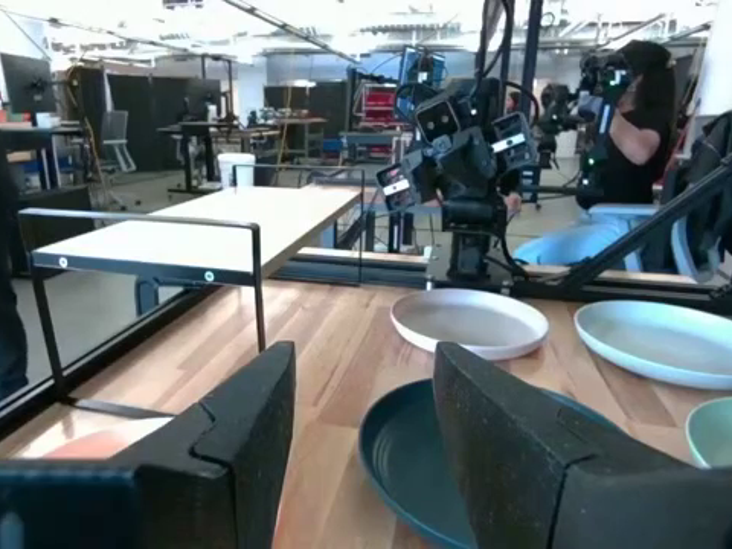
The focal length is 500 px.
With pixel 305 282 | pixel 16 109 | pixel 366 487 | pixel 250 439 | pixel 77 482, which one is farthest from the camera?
pixel 16 109

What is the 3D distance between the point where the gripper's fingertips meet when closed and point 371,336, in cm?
49.6

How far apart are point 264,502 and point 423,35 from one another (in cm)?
470.8

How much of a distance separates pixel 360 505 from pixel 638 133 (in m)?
1.93

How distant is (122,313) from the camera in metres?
2.84

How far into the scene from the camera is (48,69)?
3969mm

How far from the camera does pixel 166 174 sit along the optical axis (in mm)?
4563

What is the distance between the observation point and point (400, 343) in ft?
1.93

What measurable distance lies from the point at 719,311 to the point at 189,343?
0.71m

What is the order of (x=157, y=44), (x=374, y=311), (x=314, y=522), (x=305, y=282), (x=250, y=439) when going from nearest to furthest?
(x=250, y=439), (x=314, y=522), (x=374, y=311), (x=305, y=282), (x=157, y=44)

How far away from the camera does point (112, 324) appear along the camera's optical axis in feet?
8.85

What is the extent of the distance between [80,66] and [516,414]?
5125mm

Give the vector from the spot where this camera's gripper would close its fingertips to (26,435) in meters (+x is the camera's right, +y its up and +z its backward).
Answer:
(-0.284, -0.114, -0.276)

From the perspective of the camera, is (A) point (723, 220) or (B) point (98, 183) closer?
(A) point (723, 220)

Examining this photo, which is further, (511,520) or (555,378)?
(555,378)

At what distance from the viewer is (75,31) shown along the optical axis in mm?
4145

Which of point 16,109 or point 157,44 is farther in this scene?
point 157,44

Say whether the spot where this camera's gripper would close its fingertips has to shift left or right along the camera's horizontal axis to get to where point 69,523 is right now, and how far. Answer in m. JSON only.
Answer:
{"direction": "left", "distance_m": 0.023}

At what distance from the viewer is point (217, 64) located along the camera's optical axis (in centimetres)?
437.8

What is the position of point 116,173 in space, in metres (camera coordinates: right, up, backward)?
(-2.327, 0.947, -4.428)

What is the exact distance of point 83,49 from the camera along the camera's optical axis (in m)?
4.19

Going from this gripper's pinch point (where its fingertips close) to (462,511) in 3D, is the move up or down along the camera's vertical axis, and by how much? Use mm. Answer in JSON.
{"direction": "down", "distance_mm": 134}

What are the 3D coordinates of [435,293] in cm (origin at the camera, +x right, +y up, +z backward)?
(9.7, -2.7, -71.2)

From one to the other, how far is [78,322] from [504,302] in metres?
2.72

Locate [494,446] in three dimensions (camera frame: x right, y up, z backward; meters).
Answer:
(0.020, -0.027, -0.079)

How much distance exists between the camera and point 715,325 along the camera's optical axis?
622 mm

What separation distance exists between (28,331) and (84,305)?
0.41 meters
